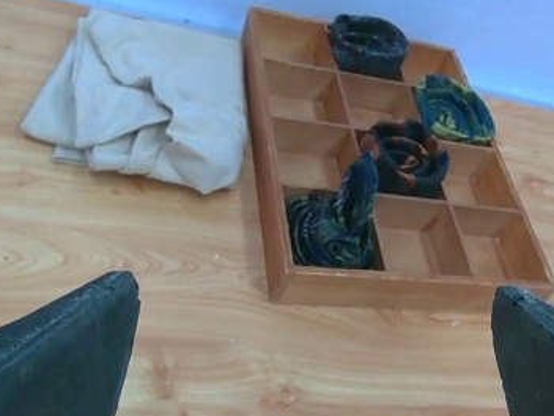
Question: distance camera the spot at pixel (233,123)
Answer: I'd estimate 57.0 cm.

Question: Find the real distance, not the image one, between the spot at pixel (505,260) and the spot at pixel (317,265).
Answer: Approximately 23.1 cm.

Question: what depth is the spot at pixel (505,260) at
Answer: It's about 60.5 cm away.

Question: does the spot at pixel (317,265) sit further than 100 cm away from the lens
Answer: no

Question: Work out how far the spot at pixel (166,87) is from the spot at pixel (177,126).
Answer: Best guess: 9.9 cm.

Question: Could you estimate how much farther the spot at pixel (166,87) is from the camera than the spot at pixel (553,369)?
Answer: Looks like 48.6 cm.

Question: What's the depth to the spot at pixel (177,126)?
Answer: 51.0 cm.

